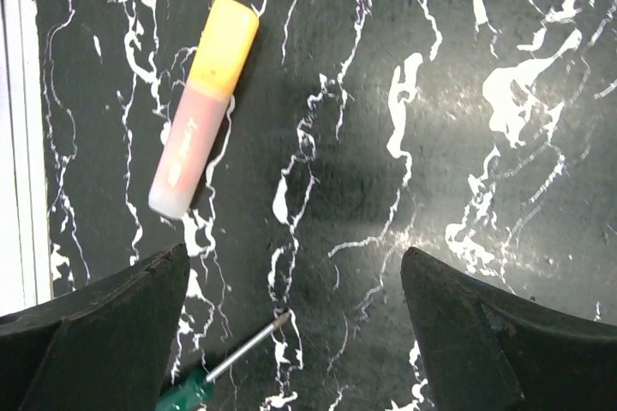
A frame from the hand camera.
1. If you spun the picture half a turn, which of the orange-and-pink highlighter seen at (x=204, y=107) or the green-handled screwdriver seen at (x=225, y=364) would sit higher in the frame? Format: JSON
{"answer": "the green-handled screwdriver"}
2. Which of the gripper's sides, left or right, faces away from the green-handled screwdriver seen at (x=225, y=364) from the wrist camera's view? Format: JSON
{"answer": "right"}
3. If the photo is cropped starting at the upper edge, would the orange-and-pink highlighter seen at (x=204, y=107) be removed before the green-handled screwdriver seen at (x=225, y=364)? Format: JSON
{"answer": "yes"}
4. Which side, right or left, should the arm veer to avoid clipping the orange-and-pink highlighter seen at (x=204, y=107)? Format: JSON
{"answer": "right"}
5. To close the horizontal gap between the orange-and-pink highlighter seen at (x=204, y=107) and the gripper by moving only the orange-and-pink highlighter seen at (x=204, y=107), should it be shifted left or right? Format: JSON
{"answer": "right"}
